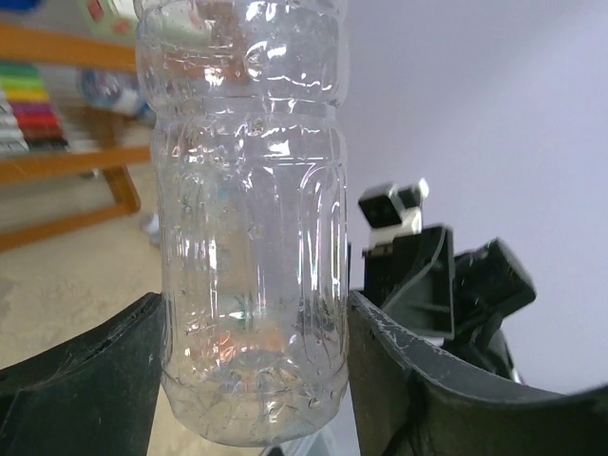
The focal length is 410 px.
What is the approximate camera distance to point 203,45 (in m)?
0.104

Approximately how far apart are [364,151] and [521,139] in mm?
264

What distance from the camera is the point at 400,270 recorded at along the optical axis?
0.398 metres

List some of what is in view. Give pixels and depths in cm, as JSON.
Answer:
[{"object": "bottle", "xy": [249, 209], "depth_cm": 11.0}]

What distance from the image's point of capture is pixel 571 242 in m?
0.714

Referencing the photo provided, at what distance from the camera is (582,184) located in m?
0.691

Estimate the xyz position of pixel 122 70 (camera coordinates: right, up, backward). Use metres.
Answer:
(-0.147, 0.127, -0.320)

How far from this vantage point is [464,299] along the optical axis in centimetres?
42.7

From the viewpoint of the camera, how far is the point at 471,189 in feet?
2.456

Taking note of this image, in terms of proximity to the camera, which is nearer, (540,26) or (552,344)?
(540,26)

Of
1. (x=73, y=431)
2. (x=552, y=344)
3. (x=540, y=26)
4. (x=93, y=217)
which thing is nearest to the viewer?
(x=73, y=431)

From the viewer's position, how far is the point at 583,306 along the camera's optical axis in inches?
28.76

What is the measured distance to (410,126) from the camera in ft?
2.499

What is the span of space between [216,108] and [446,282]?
30.9 centimetres

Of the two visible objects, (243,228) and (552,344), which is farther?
(552,344)

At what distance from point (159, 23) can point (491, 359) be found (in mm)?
440

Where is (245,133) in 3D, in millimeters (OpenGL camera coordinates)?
(-16, 25, -108)

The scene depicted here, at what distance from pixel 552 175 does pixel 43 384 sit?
0.791 m
